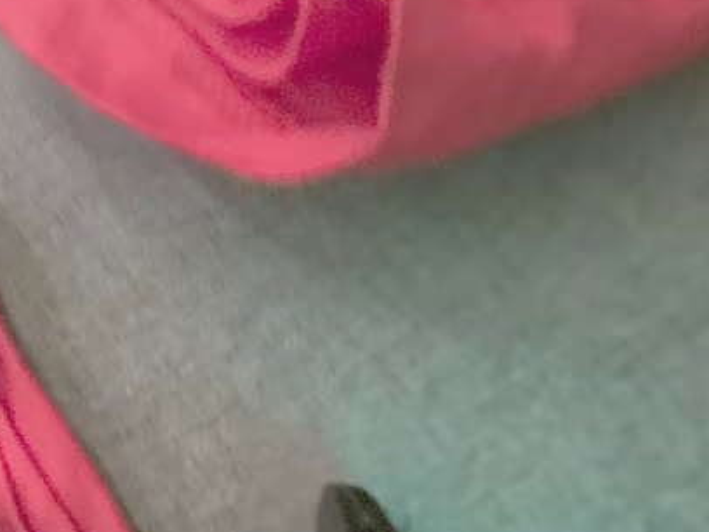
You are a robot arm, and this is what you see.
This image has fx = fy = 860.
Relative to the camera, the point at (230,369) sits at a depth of 110 mm.
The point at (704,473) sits 100 mm from the camera.
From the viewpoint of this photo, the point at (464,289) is 115 mm away.
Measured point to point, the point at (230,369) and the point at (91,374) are 19 mm apart.
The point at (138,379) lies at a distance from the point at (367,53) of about 47 mm.
